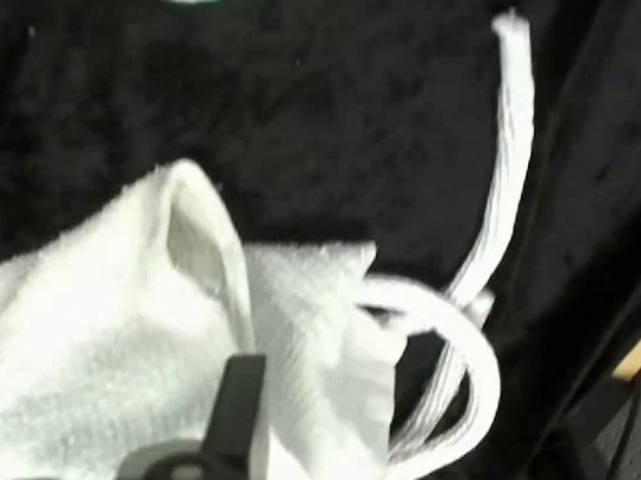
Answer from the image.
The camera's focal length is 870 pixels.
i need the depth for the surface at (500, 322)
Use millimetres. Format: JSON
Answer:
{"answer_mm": 421}
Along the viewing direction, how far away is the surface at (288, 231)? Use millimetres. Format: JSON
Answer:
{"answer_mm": 374}
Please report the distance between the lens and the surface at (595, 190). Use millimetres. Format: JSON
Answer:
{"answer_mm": 385}
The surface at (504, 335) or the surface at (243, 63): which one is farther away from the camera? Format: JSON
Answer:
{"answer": "surface at (504, 335)"}
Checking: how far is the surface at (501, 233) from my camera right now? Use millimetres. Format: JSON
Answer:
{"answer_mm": 378}
